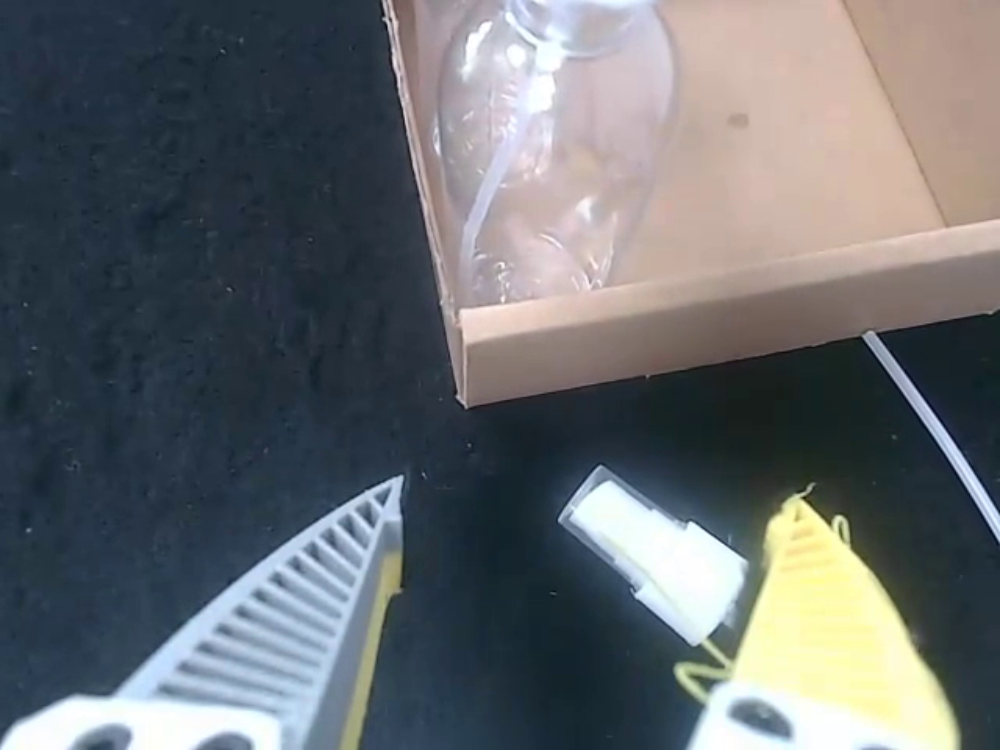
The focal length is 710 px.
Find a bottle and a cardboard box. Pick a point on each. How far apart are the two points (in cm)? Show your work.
Bottle: at (557, 89), depth ≈ 22.4 cm
Cardboard box: at (824, 210), depth ≈ 21.6 cm
Difference in the image plane ≈ 8.9 cm
Depth difference = 22.4 − 21.6 = 0.8 cm
Distance = √(difference in the image plane² + depth difference²) = √(8.9² + 0.8²) = 8.9 cm
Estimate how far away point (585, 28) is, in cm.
23.0
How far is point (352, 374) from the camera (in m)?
0.19
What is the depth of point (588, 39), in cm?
23.3
